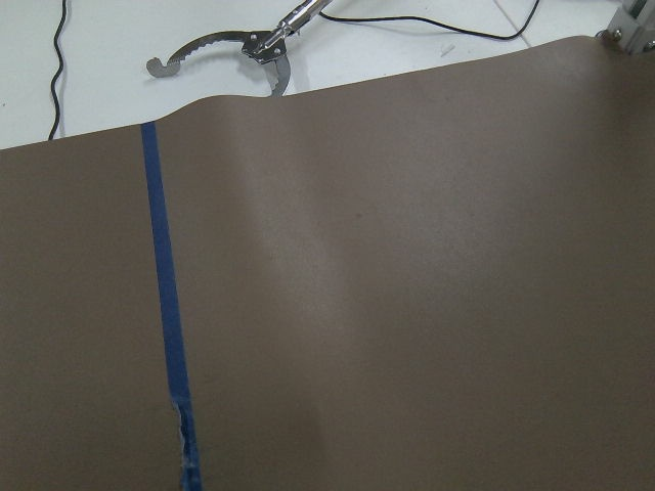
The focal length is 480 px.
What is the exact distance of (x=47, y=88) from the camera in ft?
1.663

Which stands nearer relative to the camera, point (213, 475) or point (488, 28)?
point (213, 475)

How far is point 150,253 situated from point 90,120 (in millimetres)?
275

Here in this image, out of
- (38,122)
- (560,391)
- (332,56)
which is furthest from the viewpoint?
(332,56)

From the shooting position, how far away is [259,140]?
1.082 feet

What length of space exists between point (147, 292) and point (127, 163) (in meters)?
0.100

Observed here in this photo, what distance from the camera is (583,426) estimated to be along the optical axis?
23.5cm

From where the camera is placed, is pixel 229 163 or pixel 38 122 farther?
pixel 38 122

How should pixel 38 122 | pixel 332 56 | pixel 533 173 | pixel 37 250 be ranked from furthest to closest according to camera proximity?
pixel 332 56 → pixel 38 122 → pixel 533 173 → pixel 37 250

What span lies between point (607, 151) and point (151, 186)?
30.8cm

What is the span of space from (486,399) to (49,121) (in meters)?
0.483

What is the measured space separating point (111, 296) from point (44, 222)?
73mm

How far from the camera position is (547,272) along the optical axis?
279mm

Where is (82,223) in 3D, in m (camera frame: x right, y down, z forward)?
(-0.153, -0.015, 0.296)

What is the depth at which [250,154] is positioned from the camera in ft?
1.060

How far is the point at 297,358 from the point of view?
0.827ft

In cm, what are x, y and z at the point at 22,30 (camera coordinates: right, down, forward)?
(-36.0, -25.7, 55.5)

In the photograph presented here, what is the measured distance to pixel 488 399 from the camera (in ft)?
0.794

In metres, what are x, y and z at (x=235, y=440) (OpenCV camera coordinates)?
(-0.045, 0.094, 0.232)

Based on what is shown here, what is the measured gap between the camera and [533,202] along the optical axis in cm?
30.5

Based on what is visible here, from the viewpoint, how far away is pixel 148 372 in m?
0.249

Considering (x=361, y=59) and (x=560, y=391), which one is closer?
(x=560, y=391)

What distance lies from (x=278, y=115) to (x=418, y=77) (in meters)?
0.112
